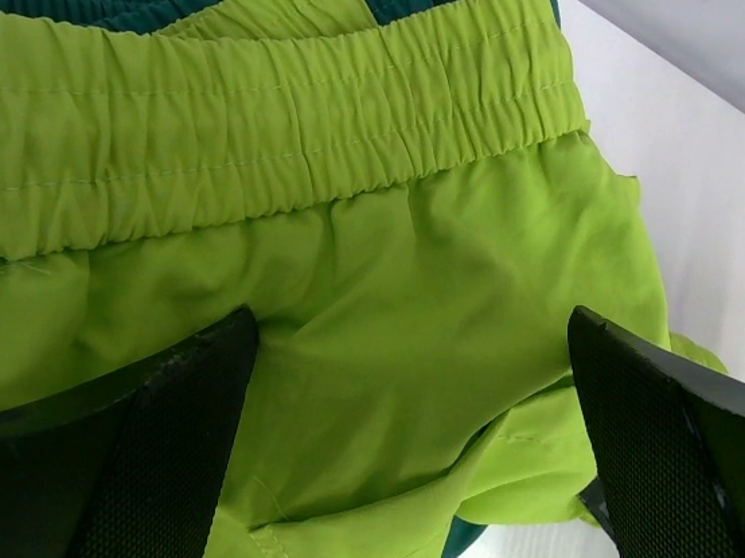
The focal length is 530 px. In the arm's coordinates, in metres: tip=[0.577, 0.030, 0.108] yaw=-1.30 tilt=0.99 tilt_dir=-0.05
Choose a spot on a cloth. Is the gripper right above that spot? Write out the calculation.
Cloth: at (377, 187)
Going straight down, the gripper lands at: (387, 309)
Gap right in the picture: about -0.003 m
Gap up in the picture: about 0.036 m
Picture right, in the arm's axes = (cos(yaw), sin(yaw)) = (cos(-1.30), sin(-1.30)) = (0.267, -0.964)
Picture up, in the arm's axes = (-sin(yaw), cos(yaw)) = (0.964, 0.267)
Move = gap right * picture right + gap up * picture up = -0.003 * (0.267, -0.964) + 0.036 * (0.964, 0.267) = (0.034, 0.013) m
New position = tip + move = (0.577, 0.030) + (0.034, 0.013) = (0.611, 0.043) m
Distance to move = sqrt(0.034^2 + 0.013^2) = 0.036 m
Lined up (within 0.02 m)? 0.036 >= 0.02, so no
